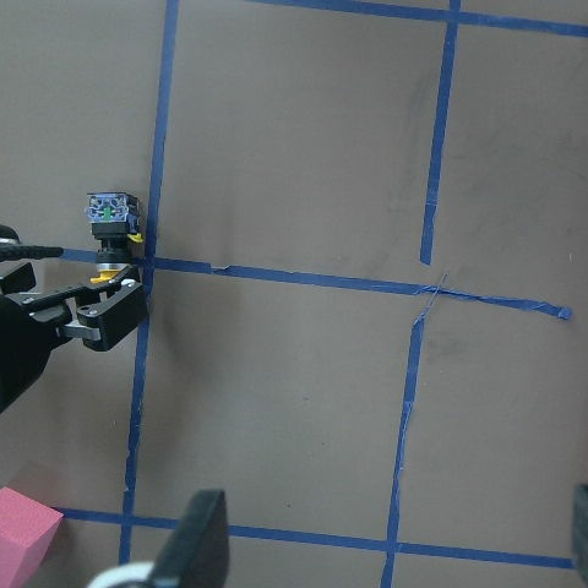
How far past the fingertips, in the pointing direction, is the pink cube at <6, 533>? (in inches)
around 11.1 inches

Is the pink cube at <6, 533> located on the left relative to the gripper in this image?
yes

